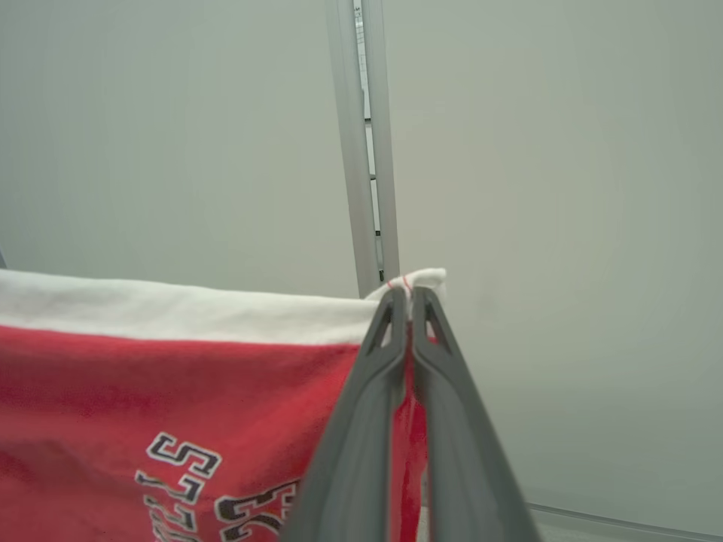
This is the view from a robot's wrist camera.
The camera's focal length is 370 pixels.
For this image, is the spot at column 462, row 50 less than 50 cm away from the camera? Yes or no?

yes

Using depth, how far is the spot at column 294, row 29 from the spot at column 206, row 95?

~15.5 cm

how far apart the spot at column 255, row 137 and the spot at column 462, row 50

~28.4 cm

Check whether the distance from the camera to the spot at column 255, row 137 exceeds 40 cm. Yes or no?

yes

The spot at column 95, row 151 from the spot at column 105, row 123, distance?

~5.6 cm

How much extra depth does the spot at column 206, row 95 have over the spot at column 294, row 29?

~7.3 cm

